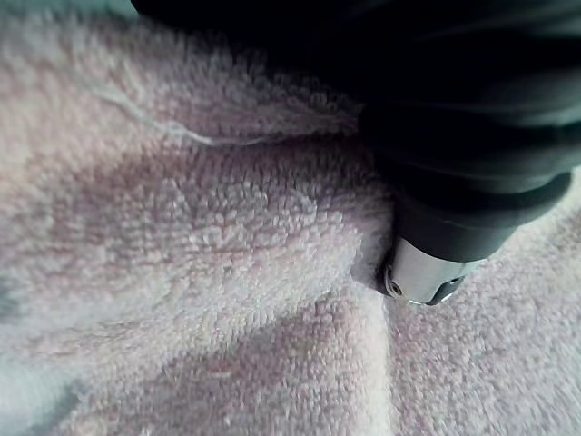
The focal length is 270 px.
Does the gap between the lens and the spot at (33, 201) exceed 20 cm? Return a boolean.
false
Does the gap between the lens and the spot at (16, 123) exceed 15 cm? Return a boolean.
false
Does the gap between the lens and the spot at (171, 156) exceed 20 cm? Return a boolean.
false
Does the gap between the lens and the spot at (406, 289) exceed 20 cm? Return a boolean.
false
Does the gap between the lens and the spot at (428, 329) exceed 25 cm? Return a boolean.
false
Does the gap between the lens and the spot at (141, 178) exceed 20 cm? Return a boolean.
false
